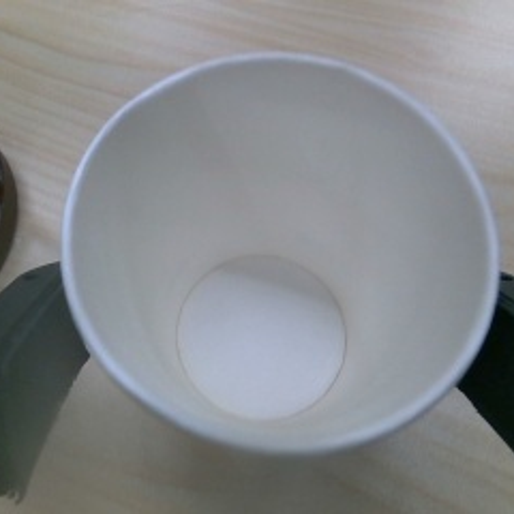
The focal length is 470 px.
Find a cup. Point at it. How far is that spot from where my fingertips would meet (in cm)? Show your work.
Where the fingertips would meet: at (254, 283), depth ≈ 11.2 cm
Cup: at (268, 322), depth ≈ 15.1 cm
Ahead = object depth − fingertip depth = 15.1 − 11.2 = 3.9 cm
Right of the fingertips ≈ 0.8 cm
Down from the fingertips ≈ 1.5 cm
Total distance = √(ahead² + right² + down²) = √(3.9² + 0.8² + 1.5²) = 4.3 cm
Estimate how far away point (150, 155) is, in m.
0.09
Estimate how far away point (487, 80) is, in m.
0.19
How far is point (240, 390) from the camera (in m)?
0.14
